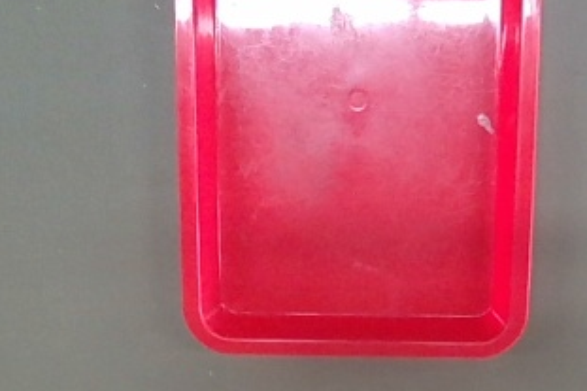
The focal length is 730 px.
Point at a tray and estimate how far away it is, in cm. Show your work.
Location: (359, 42)
Opposite edges: (180, 131), (535, 131)
Size in pixels = 535 − 180 = 355 px
True size ≈ 26.2 cm
Distance = focal length × true size / size in pixels = 730 × 26.2 / 355 = 53.9 cm
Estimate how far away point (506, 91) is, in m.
0.553
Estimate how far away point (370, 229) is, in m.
0.577
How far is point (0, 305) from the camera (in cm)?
59.7
